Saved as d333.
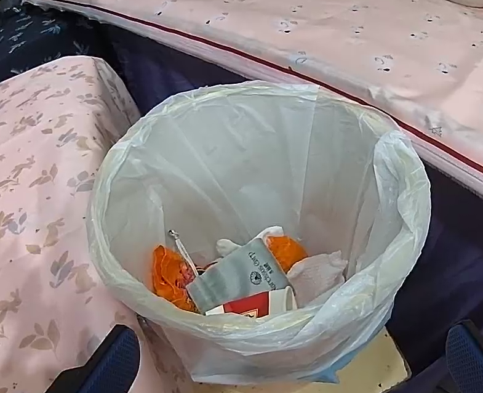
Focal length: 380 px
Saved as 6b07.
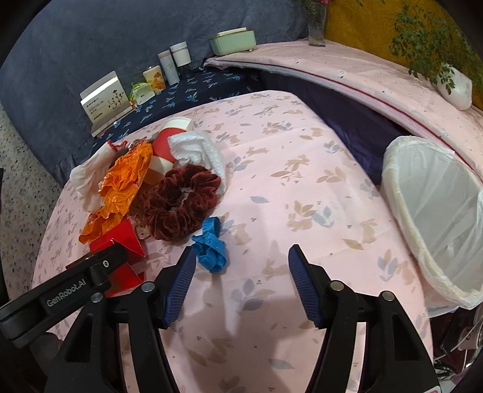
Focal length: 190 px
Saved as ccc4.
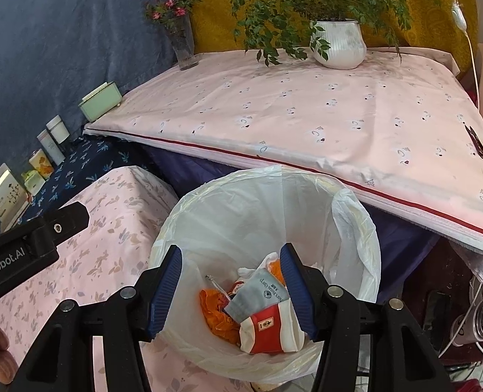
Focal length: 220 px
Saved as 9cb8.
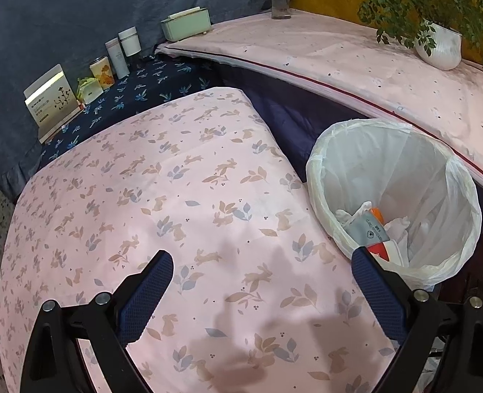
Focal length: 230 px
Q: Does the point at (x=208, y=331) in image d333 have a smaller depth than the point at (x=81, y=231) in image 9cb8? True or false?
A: true
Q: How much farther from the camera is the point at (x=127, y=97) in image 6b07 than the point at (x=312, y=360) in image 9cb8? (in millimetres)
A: 504
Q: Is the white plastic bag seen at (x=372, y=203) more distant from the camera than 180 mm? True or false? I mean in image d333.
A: true
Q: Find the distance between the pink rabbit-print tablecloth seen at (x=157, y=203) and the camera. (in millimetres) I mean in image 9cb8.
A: 287
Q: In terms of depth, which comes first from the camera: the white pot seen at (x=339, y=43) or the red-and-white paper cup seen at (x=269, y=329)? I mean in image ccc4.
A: red-and-white paper cup
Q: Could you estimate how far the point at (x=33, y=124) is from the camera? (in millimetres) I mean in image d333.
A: 385
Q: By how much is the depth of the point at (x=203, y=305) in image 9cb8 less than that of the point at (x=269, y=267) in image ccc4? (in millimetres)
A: 151
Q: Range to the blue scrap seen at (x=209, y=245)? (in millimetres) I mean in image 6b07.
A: 147
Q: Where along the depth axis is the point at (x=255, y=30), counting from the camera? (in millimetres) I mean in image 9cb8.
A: 682
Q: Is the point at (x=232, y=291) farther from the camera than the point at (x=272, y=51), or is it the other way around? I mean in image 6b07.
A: point at (x=272, y=51)
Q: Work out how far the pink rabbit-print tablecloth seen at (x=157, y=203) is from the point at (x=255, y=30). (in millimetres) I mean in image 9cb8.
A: 766
